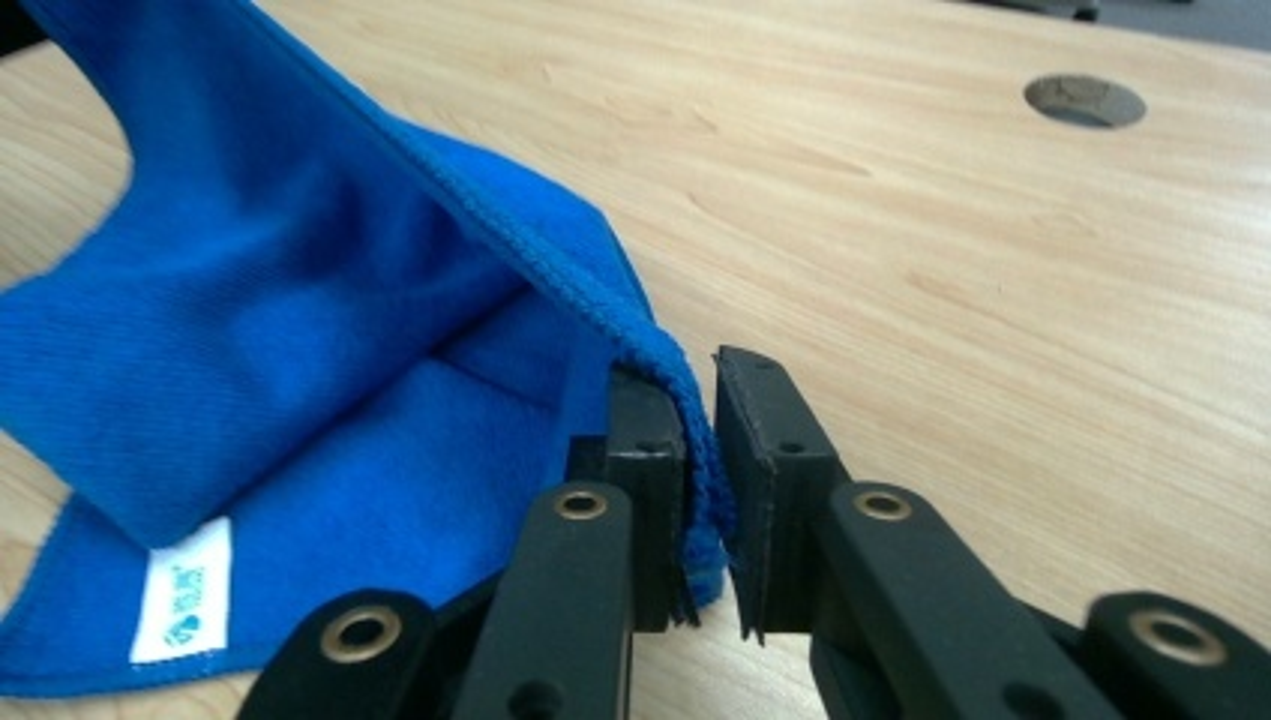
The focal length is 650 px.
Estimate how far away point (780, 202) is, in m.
0.260
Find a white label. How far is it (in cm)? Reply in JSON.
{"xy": [184, 589], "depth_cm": 16.7}
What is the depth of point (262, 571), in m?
0.169
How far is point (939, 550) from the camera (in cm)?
6.1
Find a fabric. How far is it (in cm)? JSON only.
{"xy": [298, 346], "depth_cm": 19.0}
